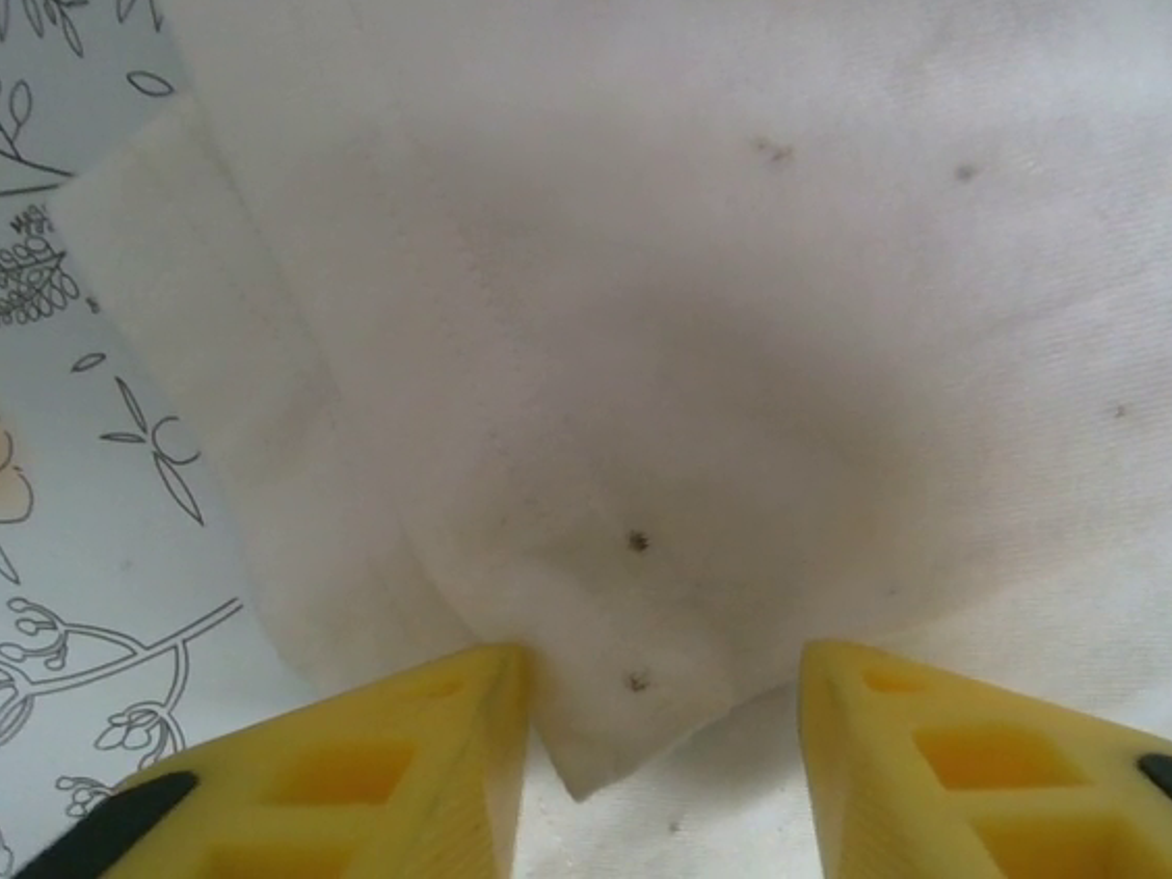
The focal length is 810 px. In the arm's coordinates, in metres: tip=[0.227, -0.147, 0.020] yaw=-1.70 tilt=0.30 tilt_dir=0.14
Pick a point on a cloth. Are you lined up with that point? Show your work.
Cloth: at (657, 285)
Spot straight below the gripper: (668, 653)
Error right in the image ≈ -0.001 m
Error up in the image ≈ 0.045 m
Image right, in the arm's axes = (cos(yaw), sin(yaw)) = (cos(-1.70), sin(-1.70)) = (-0.129, -0.992)
Image up, in the arm's axes = (-sin(yaw), cos(yaw)) = (0.992, -0.129)
Move = error right · image right + error up · image up = -0.001 · (-0.129, -0.992) + 0.045 · (0.992, -0.129) = (0.045, -0.005) m
Target = tip + move = (0.227, -0.147) + (0.045, -0.005) = (0.272, -0.152) m
Distance to move = √(0.045² + (-0.005)²) = 0.045 m
Lined up (within 0.02 m)? 0.045 ≥ 0.02, so no
